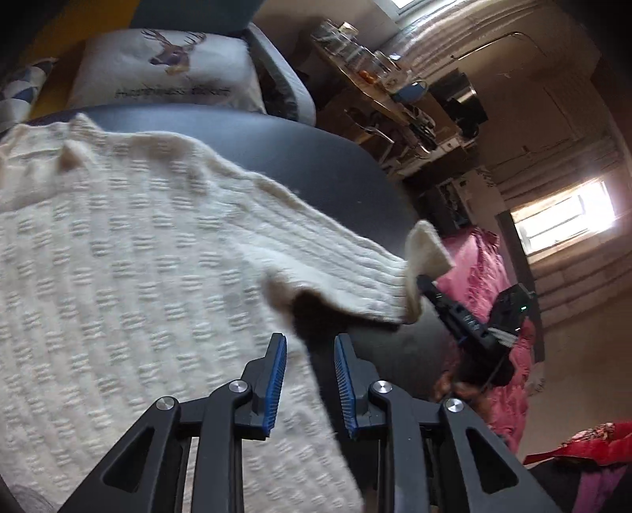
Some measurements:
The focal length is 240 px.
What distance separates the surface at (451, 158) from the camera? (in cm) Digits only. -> 217
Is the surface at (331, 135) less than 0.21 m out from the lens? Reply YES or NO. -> NO
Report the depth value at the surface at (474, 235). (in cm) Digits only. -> 177
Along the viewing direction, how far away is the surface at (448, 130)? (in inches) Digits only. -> 59
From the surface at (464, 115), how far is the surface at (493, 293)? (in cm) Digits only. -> 182
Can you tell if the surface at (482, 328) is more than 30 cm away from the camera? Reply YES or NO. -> NO
